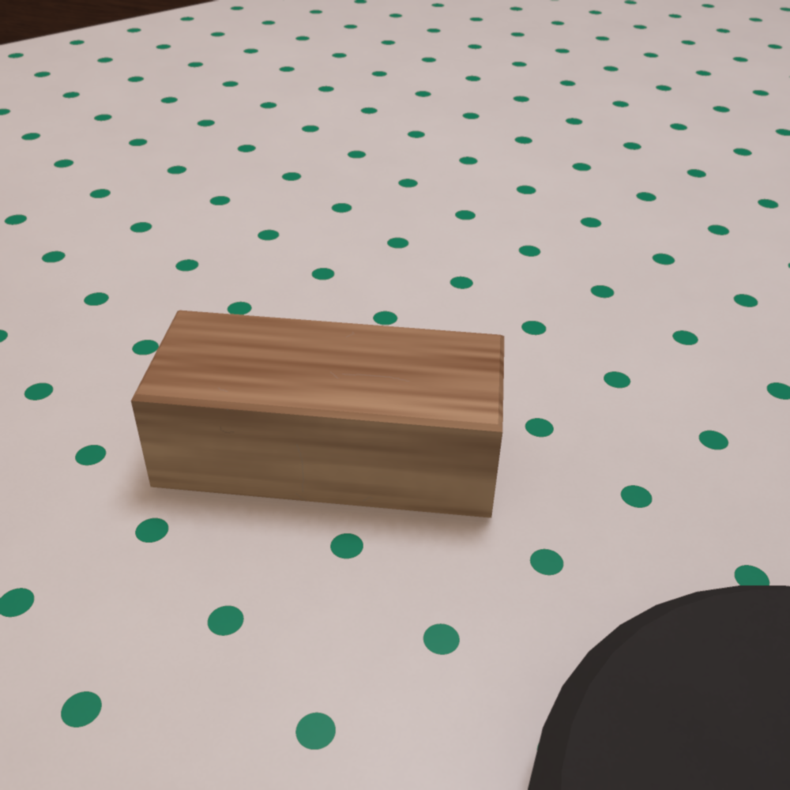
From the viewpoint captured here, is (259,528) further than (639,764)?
Yes

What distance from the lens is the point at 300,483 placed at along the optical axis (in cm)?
22.5

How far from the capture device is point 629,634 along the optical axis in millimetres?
181

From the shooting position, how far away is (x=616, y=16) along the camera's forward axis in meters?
0.55

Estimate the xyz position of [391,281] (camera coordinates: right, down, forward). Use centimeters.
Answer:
(-0.1, -4.0, 31.2)

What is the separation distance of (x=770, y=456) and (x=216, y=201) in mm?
228

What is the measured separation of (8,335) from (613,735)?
220 mm

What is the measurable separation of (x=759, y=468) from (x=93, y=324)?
20.9 cm

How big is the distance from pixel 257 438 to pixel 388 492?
36 millimetres

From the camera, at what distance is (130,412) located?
0.840ft

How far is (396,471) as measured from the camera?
21.8cm

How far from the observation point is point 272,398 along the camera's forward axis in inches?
8.36

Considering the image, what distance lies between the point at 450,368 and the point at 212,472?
67 mm

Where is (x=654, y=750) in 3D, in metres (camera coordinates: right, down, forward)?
(0.047, 0.065, 0.161)

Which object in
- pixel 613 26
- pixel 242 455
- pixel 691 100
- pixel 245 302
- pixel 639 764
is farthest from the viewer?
pixel 613 26

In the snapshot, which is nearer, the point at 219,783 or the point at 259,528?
the point at 219,783

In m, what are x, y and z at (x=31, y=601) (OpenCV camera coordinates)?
(-0.084, 0.048, 0.205)

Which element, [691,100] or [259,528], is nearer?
[259,528]

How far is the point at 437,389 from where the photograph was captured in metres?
0.22

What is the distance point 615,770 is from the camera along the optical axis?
15.8 cm

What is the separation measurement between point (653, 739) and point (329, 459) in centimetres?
9.7

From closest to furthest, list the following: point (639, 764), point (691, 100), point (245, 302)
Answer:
1. point (639, 764)
2. point (245, 302)
3. point (691, 100)

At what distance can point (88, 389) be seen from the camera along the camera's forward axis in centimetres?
26.4
